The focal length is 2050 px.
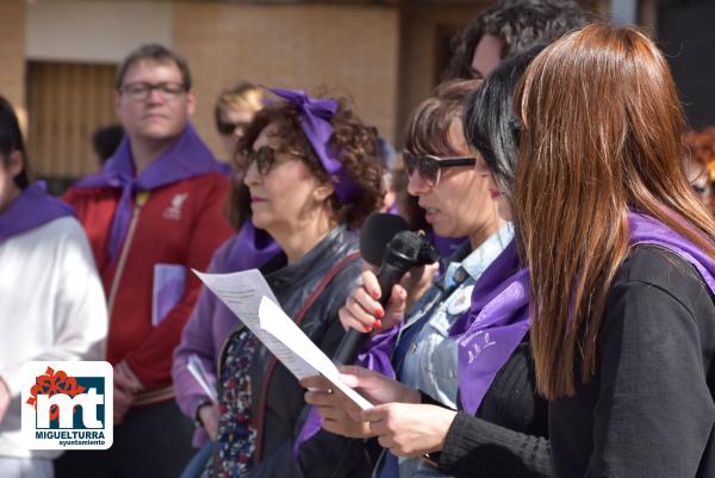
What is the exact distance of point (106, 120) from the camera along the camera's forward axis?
74.0ft

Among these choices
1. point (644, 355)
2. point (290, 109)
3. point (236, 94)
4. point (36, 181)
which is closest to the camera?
point (644, 355)

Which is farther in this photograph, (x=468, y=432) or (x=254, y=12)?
(x=254, y=12)

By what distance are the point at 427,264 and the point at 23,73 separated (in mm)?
17579

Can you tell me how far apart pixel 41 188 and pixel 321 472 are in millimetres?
2549

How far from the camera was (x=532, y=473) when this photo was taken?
12.3 feet

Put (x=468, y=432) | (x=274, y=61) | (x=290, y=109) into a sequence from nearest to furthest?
1. (x=468, y=432)
2. (x=290, y=109)
3. (x=274, y=61)

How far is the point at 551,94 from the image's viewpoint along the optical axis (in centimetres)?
306

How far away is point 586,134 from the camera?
3.00 m

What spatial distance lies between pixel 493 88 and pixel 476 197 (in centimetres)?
132

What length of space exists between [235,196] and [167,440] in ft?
3.51

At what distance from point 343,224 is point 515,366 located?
6.78ft

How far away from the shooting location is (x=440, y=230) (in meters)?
4.99

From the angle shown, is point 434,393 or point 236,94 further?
point 236,94

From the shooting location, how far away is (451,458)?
12.6 feet

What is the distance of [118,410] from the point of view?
23.6ft

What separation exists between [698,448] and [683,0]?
12.2 metres

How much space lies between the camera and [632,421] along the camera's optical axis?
2.79m

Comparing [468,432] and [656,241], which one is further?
[468,432]

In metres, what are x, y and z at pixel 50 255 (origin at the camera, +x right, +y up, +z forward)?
(-1.01, -0.05, 6.71)

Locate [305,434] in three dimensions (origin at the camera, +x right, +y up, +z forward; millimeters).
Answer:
(-126, -476, 4989)

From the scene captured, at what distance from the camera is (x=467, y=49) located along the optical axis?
6.19 m

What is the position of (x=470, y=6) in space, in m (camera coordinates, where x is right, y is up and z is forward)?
(1.21, 2.50, 22.06)
